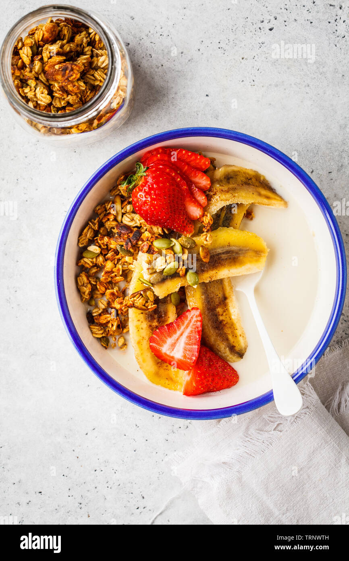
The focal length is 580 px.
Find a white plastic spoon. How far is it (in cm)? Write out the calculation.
Location: (276, 366)
Edge pixels: (244, 275), (293, 413)
Size in the image = sqrt((293 - 244)**2 + (413 - 275)**2) = 146 px
Real size ~ 8.7 cm
Distance from the camera = focal length * real size / size in the image = 580 * 8.7 / 146 = 34.6 cm
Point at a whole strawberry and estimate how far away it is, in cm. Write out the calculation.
Location: (162, 202)
Edge pixels: (143, 178), (189, 235)
Size in the image = sqrt((189 - 143)**2 + (235 - 178)**2) = 73 px
Real size ~ 4.3 cm
Distance from the camera = focal length * real size / size in the image = 580 * 4.3 / 73 = 34.2 cm
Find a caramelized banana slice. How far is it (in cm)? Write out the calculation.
Location: (144, 334)
Edge pixels: (136, 262), (164, 387)
Size in the image = sqrt((164 - 136)**2 + (387 - 262)**2) = 128 px
Real size ~ 7.9 cm
Distance from the camera = focal length * real size / size in the image = 580 * 7.9 / 128 = 35.8 cm
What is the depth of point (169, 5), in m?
0.378
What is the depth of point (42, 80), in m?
0.337
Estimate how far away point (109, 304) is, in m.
0.369
